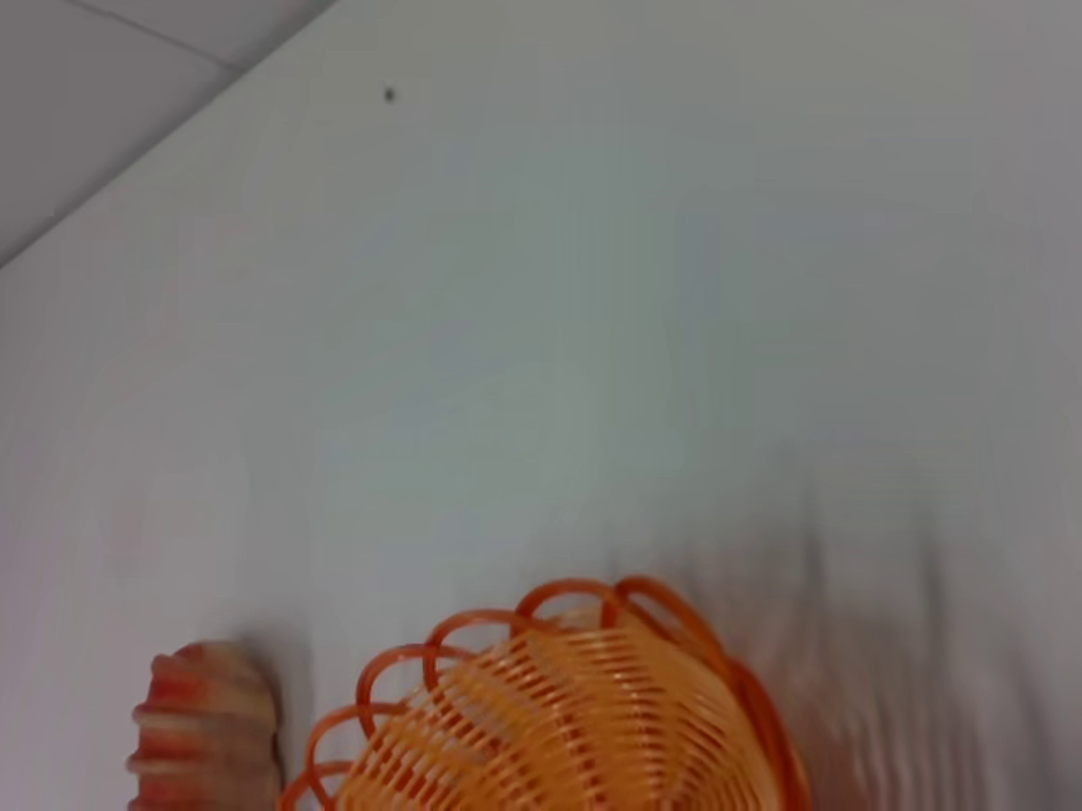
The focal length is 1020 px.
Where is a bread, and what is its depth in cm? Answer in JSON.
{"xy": [205, 735], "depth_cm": 34.5}
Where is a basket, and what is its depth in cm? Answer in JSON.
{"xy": [575, 729], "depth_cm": 23.4}
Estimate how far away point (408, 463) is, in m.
0.340
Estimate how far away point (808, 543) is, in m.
0.232
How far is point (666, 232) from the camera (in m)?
0.276
